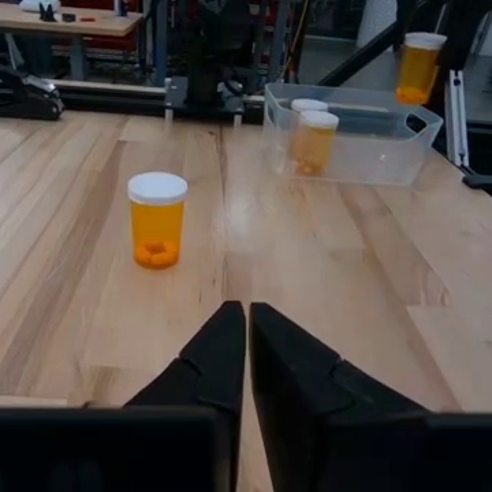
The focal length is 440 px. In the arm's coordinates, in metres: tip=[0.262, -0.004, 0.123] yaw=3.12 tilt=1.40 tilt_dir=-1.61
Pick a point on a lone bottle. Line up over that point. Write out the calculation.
Lone bottle: at (157, 217)
Where the gripper would land: below the picture
Offset right in the picture ≈ -0.047 m
Offset up in the picture ≈ 0.224 m
Picture right, in the arm's axes = (cos(yaw), sin(yaw)) = (cos(3.12), sin(3.12)) = (-1.000, 0.022)
Picture up, in the arm's axes = (-sin(yaw), cos(yaw)) = (-0.022, -1.000)
Move = offset right × picture right + offset up × picture up = -0.047 × (-1.000, 0.022) + 0.224 × (-0.022, -1.000) = (0.042, -0.225) m
Goal = tip + move = (0.262, -0.004) + (0.042, -0.225) = (0.304, -0.229) m
Length of the move = √(0.042² + (-0.225)²) = 0.229 m
Lined up before moving (within 0.02 m)? 0.229 ≥ 0.02, so no
